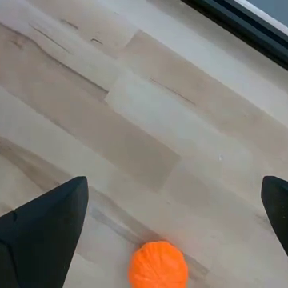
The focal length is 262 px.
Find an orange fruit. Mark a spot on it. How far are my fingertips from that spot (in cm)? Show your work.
Where the fingertips would meet: pixel (184, 187), depth ~ 10.9 cm
Orange fruit: pixel (159, 264), depth ~ 21.6 cm
Ahead = object depth - fingertip depth = 21.6 - 10.9 = 10.7 cm
Right of the fingertips ~ -1.0 cm
Down from the fingertips ~ 8.2 cm
Straight-line distance = sqrt(ahead**2 + right**2 + down**2) = sqrt(10.7**2 + (-1.0)**2 + 8.2**2) = 13.5 cm
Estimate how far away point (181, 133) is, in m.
0.263
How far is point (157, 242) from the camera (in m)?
0.230
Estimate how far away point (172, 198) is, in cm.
25.5
